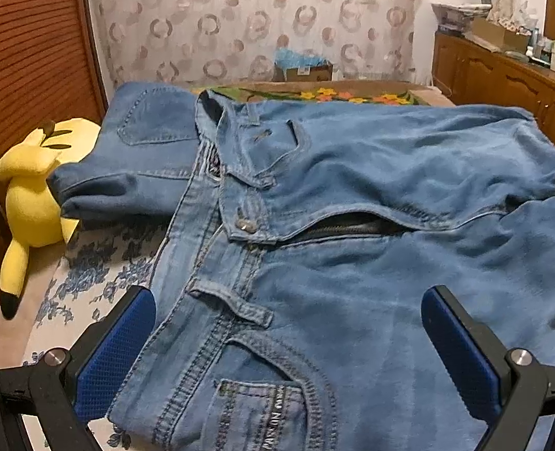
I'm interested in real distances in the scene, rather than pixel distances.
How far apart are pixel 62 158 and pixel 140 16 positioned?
1.650m

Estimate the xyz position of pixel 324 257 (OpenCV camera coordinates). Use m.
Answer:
(0.035, 0.024, 0.238)

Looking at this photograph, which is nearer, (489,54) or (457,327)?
(457,327)

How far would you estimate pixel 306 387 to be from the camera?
0.158 metres

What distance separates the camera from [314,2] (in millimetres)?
1656

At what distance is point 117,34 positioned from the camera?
166.6 cm

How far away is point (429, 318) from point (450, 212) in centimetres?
19.3

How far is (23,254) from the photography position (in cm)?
48.1

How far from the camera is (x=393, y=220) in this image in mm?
252

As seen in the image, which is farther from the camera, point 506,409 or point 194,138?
point 194,138

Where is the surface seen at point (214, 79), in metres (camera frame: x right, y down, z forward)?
(-0.426, -0.957, 1.941)

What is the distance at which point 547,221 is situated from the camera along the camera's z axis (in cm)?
20.5

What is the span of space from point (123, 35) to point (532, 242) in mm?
2310

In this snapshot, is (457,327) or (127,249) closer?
(457,327)

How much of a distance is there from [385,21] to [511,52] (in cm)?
86.1

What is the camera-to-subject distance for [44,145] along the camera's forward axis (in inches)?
22.76

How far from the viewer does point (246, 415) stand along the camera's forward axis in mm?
149
